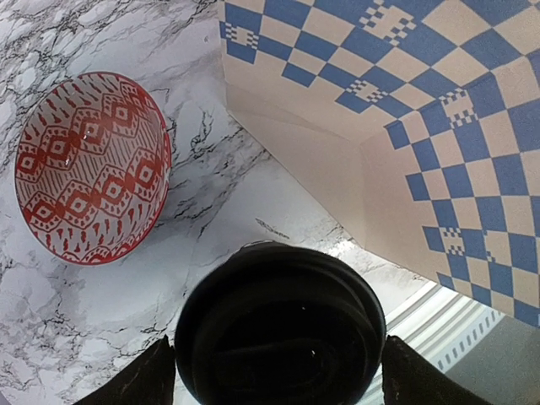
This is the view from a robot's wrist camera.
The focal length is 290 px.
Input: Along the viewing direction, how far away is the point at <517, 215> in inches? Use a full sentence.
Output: Looking through the camera, the point at <517, 215> is about 2.4 inches away.
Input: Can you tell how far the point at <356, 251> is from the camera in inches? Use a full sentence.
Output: As far as I can tell, the point at <356, 251> is 8.6 inches from the camera.
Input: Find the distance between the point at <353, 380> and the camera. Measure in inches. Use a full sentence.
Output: In this image, the depth of the point at <353, 380> is roughly 3.7 inches.
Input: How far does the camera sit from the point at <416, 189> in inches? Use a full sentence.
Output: The depth at the point at <416, 189> is 4.3 inches.
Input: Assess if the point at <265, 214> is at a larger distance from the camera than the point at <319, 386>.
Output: Yes.
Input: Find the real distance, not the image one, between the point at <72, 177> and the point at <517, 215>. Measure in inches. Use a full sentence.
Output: The vector from the point at <72, 177> to the point at <517, 215> has a length of 9.8 inches.
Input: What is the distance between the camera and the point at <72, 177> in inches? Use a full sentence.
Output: As far as I can tell, the point at <72, 177> is 6.9 inches from the camera.
